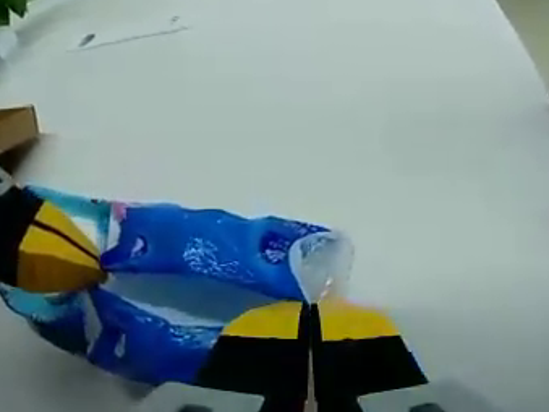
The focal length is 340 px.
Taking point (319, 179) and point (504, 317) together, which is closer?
point (504, 317)

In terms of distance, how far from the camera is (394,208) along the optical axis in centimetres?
23.0

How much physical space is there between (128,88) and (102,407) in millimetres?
358

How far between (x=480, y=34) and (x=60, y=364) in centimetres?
53.6

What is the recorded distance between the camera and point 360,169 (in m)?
0.253

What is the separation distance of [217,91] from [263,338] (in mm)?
298

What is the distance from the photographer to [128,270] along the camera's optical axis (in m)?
0.144

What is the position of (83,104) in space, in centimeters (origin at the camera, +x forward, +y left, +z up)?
(40.1, 26.6, 12.6)

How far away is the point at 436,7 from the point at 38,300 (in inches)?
20.95

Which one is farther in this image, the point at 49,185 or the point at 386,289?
the point at 49,185

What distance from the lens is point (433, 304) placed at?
19.1 cm

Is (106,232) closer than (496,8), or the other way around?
(106,232)

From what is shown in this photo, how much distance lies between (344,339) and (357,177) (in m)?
0.175

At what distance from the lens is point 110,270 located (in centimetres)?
15.1

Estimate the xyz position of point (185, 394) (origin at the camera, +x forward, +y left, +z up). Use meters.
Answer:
(0.065, 0.020, -0.042)

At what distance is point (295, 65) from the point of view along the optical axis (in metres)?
0.336

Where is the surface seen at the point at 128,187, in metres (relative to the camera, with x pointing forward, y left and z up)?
(0.299, 0.136, 0.013)

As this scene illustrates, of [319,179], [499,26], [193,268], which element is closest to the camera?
[193,268]

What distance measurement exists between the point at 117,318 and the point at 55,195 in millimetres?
181

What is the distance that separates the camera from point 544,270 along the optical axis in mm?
176

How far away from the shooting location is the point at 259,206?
10.12 inches

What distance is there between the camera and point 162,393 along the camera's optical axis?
0.211 feet

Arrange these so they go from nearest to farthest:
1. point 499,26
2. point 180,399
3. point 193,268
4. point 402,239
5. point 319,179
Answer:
point 180,399 < point 193,268 < point 402,239 < point 319,179 < point 499,26
